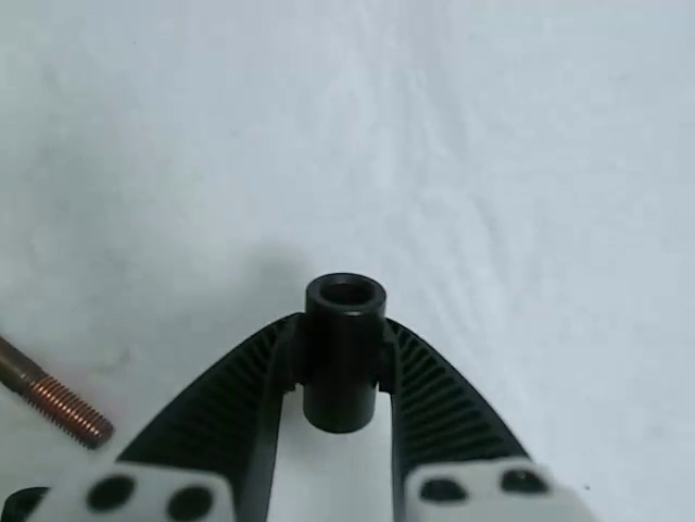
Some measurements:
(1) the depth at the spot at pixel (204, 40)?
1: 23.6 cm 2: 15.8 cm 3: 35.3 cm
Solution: 2
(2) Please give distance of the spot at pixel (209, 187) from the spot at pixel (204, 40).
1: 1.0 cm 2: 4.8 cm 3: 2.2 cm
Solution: 2
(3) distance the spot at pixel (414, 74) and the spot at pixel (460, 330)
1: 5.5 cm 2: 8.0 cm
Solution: 2
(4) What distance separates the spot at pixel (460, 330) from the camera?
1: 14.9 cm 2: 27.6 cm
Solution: 1
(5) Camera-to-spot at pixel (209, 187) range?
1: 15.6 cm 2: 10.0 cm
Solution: 1
